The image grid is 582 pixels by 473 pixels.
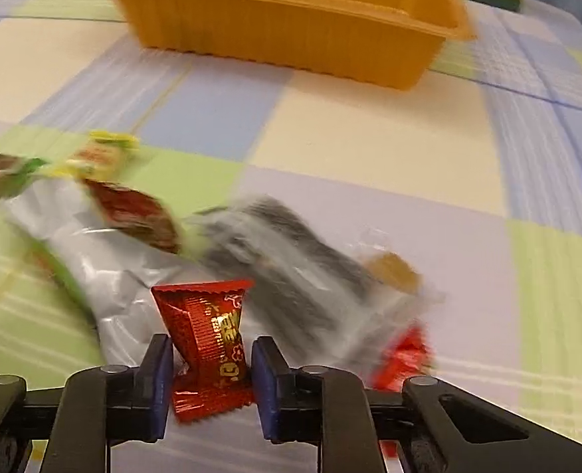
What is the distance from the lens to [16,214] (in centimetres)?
18.2

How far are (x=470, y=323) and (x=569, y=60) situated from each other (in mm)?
413

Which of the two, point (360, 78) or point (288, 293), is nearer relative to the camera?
point (288, 293)

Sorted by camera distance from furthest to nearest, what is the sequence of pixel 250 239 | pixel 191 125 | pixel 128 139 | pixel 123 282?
pixel 191 125
pixel 128 139
pixel 250 239
pixel 123 282

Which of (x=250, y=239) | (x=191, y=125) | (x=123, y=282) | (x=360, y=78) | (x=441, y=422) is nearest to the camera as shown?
(x=441, y=422)

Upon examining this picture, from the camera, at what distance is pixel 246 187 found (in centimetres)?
25.0

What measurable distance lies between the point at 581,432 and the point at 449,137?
20.1 cm

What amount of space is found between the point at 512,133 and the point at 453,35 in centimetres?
8.7

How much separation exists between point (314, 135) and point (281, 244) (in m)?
0.117

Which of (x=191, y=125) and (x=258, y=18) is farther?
(x=258, y=18)

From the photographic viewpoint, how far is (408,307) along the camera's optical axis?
7.40 inches

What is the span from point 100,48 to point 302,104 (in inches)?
6.83

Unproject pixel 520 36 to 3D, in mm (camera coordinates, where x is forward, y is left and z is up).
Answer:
(487, -266, 219)

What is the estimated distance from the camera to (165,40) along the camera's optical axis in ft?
1.135

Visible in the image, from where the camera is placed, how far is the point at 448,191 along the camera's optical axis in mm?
267

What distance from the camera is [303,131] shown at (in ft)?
0.956

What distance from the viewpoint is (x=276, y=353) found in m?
0.119

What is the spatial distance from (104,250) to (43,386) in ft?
0.182

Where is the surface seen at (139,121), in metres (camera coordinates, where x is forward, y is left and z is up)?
(0.283, 0.089, 0.069)

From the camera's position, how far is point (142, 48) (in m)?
0.357

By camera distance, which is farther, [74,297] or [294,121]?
[294,121]

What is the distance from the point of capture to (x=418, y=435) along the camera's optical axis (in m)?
0.080

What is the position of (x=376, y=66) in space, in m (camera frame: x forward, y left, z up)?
(0.330, -0.062, 0.117)
